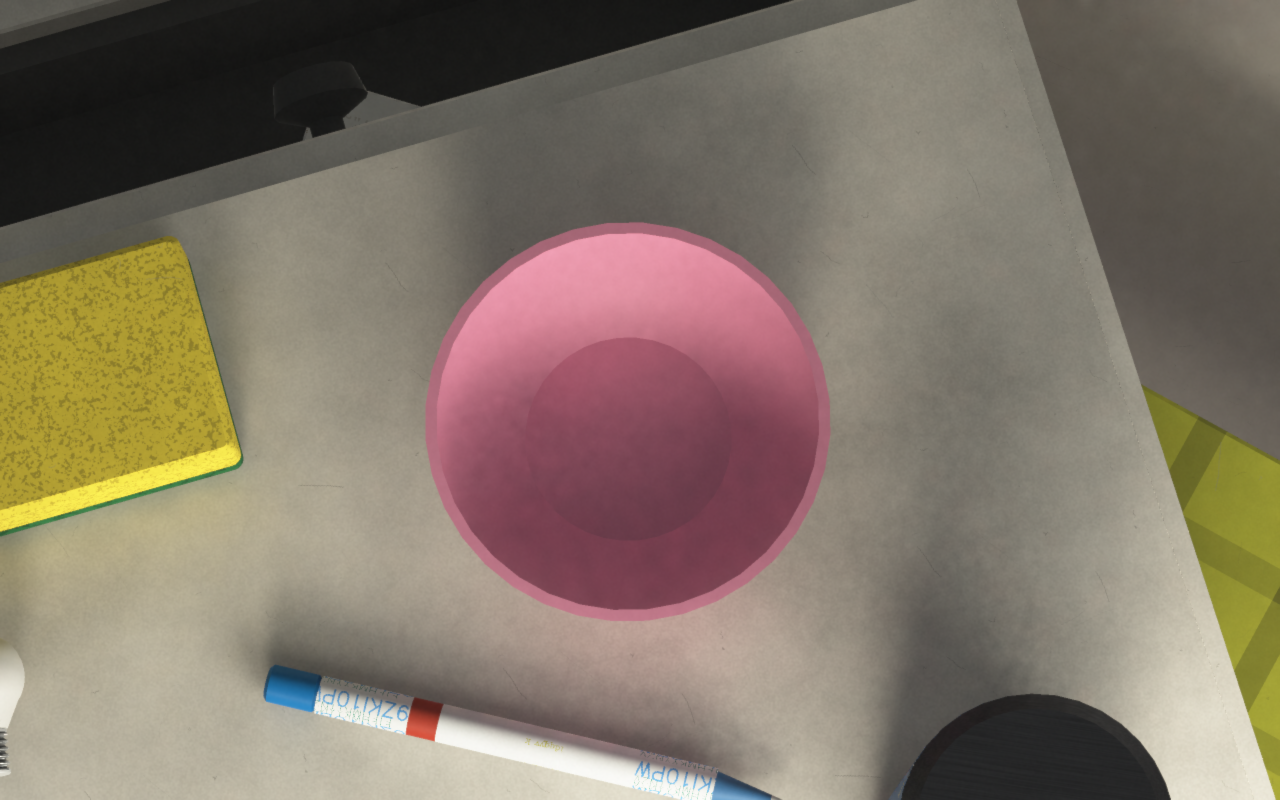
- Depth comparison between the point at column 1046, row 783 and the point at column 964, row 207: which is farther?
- the point at column 964, row 207
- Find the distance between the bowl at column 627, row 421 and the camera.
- 106.3 cm
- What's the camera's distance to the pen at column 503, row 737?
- 104.1 cm
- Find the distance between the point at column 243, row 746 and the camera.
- 105.1 cm
